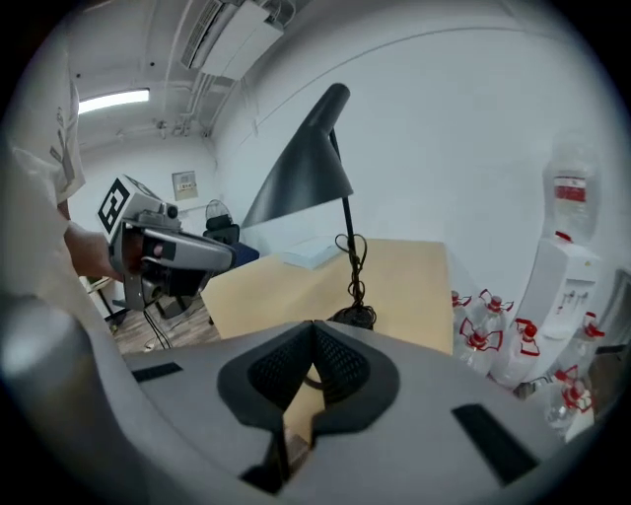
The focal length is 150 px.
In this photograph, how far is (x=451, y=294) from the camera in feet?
1.126

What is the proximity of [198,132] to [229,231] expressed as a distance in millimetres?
2527

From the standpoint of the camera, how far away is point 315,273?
0.627 meters

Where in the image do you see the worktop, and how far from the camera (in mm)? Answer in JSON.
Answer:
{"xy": [414, 287], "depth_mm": 417}

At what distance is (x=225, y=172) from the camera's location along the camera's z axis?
2.234 metres

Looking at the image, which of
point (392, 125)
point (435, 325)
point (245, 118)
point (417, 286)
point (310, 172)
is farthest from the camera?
point (245, 118)

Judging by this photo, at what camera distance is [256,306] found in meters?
0.453

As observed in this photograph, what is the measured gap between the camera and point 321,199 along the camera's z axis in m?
0.138

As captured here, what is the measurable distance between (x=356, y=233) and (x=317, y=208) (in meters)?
0.399

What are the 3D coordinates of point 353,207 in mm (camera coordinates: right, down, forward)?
(259, -310, 1046)

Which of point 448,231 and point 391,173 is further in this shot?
point 391,173

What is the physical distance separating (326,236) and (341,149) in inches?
27.46

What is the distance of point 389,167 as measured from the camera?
797mm

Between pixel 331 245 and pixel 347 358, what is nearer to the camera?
pixel 347 358

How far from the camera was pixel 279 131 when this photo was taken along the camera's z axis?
1216mm

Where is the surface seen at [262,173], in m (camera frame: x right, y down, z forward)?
(-0.645, -0.904, 1.576)

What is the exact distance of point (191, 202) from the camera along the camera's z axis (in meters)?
2.284

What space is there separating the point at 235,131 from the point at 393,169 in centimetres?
229.6
